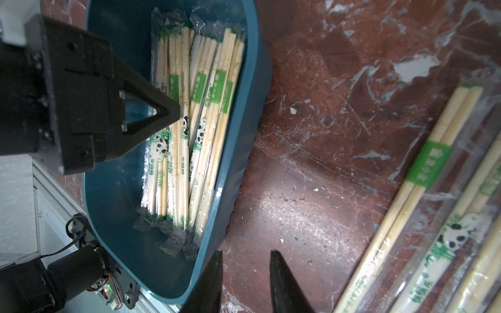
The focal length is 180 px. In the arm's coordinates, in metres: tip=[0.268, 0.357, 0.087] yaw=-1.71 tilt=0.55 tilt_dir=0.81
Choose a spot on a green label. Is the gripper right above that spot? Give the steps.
Green label: at (430, 161)
Spot straight below the gripper: (283, 204)
Error right in the image ≈ 0.093 m
Error up in the image ≈ 0.047 m
Image right, in the arm's axes = (cos(yaw), sin(yaw)) = (cos(-1.71), sin(-1.71)) = (-0.139, -0.990)
Image up, in the arm's axes = (-sin(yaw), cos(yaw)) = (0.990, -0.139)
Move = error right * image right + error up * image up = 0.093 * (-0.139, -0.990) + 0.047 * (0.990, -0.139) = (0.034, -0.099) m
Goal = tip + move = (0.268, 0.357) + (0.034, -0.099) = (0.302, 0.258) m
Length of the move = sqrt(0.034^2 + (-0.099)^2) = 0.105 m
Lined up (within 0.02 m)? 0.105 >= 0.02, so no
